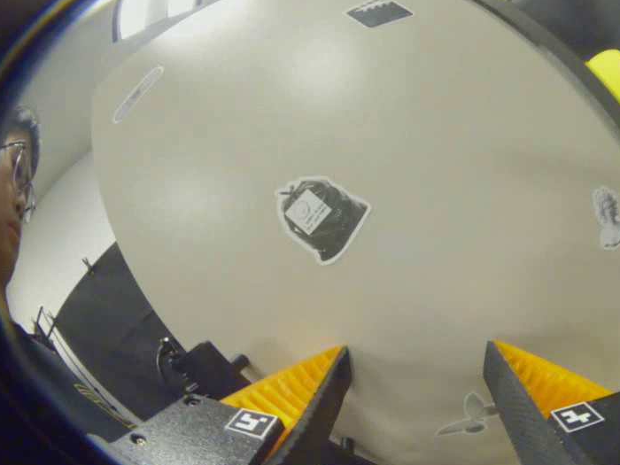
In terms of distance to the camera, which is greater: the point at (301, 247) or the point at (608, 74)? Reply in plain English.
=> The point at (608, 74) is more distant.
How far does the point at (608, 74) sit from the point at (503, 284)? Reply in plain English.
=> I get 60.3 cm.
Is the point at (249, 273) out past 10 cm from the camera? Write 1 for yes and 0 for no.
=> 1
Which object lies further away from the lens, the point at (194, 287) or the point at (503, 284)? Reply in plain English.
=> The farther one is the point at (194, 287).
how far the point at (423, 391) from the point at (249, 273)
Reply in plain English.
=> It comes to 13.7 cm.
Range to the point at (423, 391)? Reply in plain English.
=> Its depth is about 14.1 cm.
